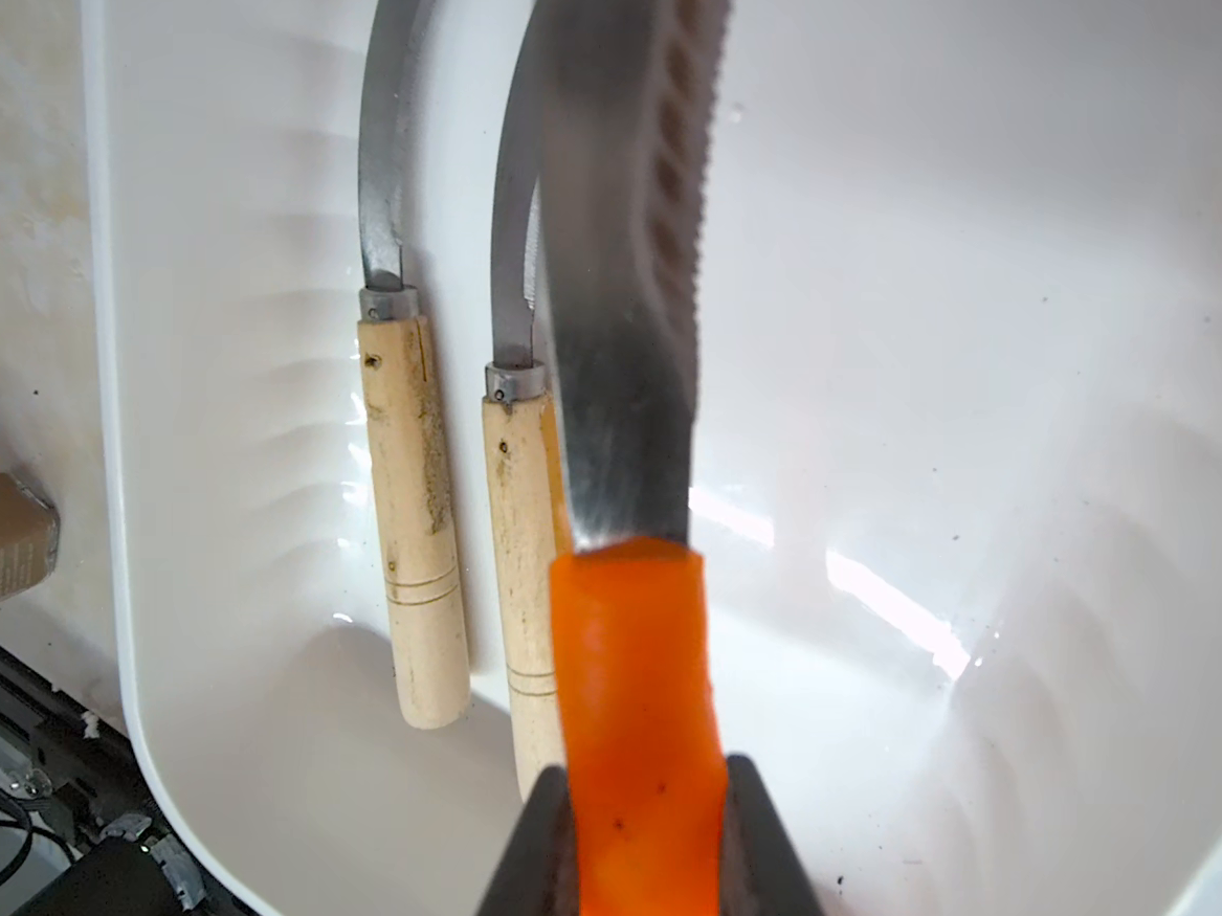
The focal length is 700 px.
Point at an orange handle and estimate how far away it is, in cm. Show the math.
Position in the image: (644, 752)
Edges: (572, 802), (725, 793)
Size in pixels = √((725 − 572)² + (802 − 793)²) = 153 px
Real size ≈ 1.7 cm
Distance = focal length × real size / size in pixels = 700 × 1.7 / 153 = 7.8 cm
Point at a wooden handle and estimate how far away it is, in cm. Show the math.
Position in the image: (399, 389)
Edges: (393, 321), (438, 727)
Size in pixels = √((438 − 393)² + (727 − 321)²) = 408 px
Real size ≈ 12.5 cm
Distance = focal length × real size / size in pixels = 700 × 12.5 / 408 = 21.4 cm
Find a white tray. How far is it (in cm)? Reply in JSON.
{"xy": [1195, 246], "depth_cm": 13.8}
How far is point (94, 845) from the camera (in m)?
0.37
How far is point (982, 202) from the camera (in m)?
0.15
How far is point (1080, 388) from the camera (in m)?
0.15
